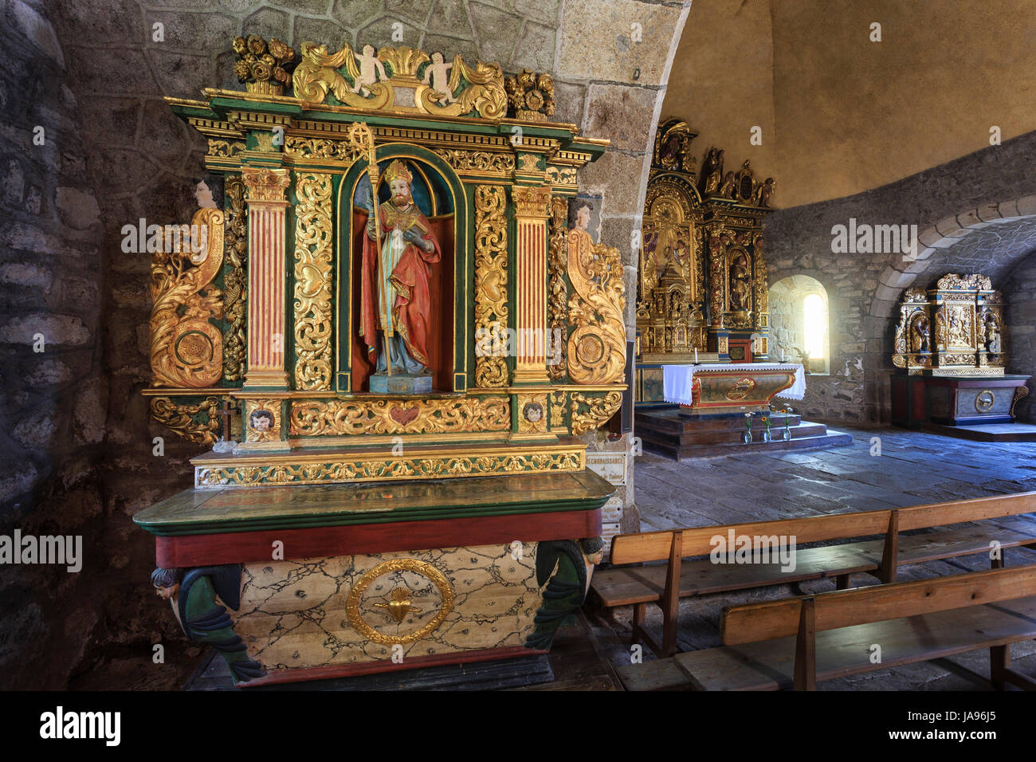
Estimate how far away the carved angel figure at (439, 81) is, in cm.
269.7
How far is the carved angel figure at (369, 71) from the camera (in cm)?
256.8
